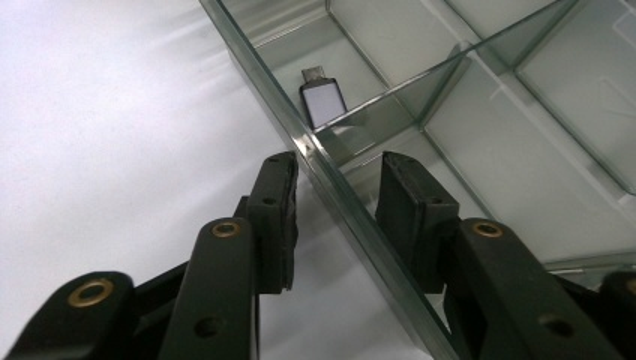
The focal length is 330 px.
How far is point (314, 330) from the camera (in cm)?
9.9
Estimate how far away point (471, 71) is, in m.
0.086
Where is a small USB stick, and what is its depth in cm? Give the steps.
Location: (321, 93)
Edges: (304, 100), (338, 89)
Size in pixels = √((338 − 304)² + (100 − 89)²) = 36 px
Physical size ≈ 1.3 cm
Distance from the camera = focal length × physical size / size in pixels = 330 × 1.3 / 36 = 11.9 cm
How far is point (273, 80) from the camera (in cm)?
7.7
